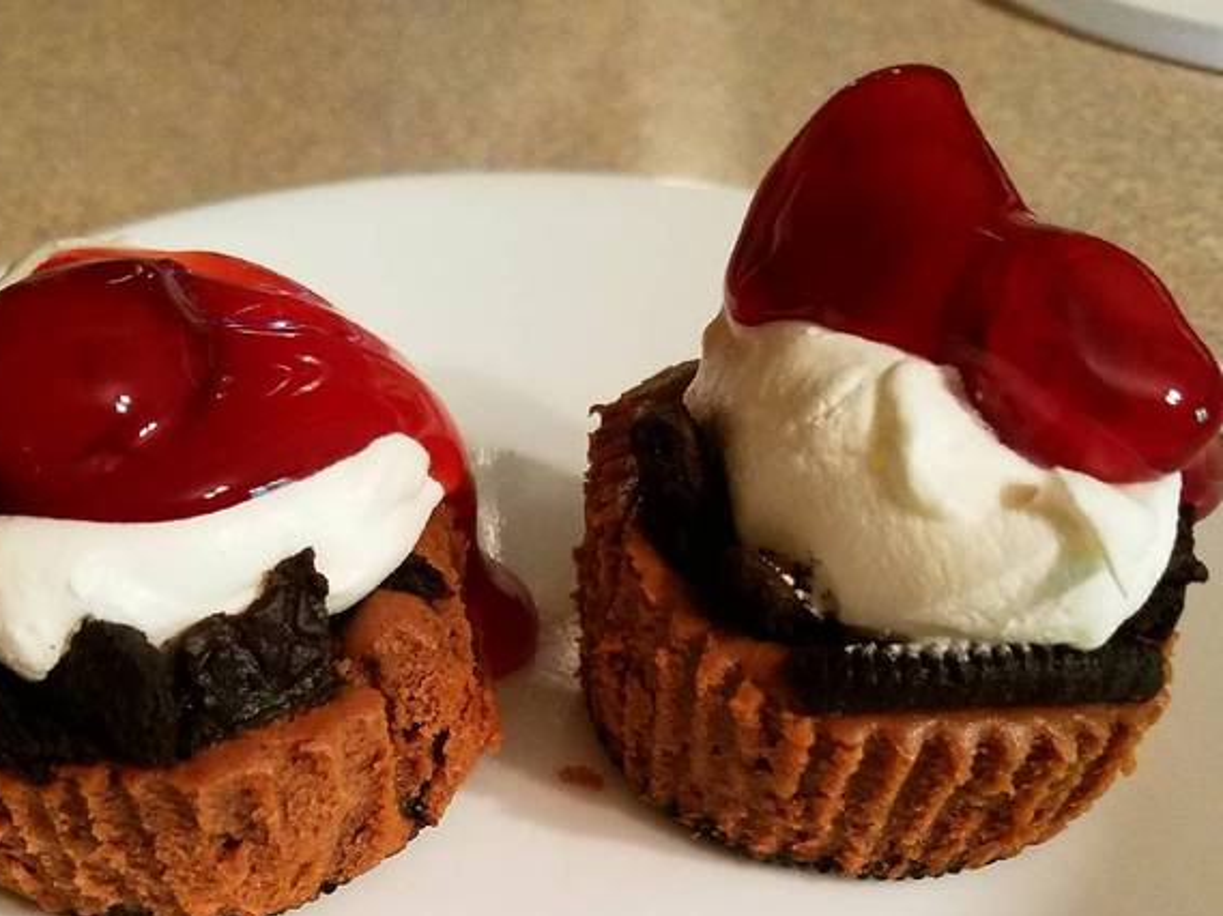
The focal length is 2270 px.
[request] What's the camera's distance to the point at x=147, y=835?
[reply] 236 millimeters
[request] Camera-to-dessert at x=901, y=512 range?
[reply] 227 millimeters
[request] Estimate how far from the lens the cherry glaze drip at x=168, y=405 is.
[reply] 231 millimeters
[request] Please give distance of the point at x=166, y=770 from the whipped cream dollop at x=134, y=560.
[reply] 22 millimeters
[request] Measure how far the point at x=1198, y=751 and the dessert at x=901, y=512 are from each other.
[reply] 60 millimeters
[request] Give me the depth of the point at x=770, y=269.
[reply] 240 millimeters
